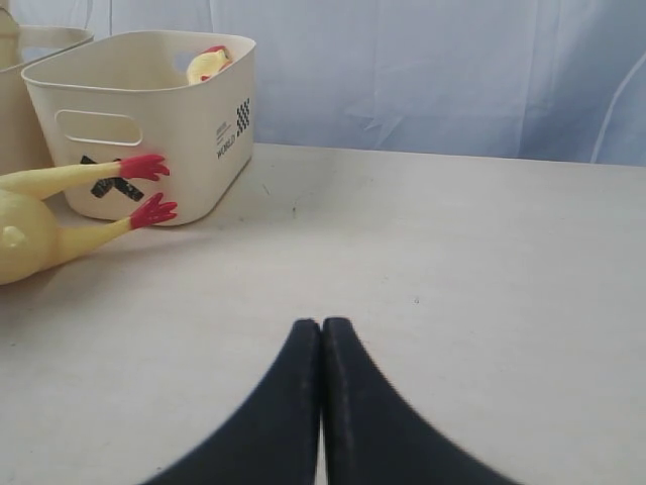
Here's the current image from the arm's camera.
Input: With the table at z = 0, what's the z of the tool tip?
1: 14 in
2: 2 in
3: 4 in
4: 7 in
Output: 4
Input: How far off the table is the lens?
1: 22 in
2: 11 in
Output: 2
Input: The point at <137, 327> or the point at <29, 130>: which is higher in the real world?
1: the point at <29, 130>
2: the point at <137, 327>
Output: 1
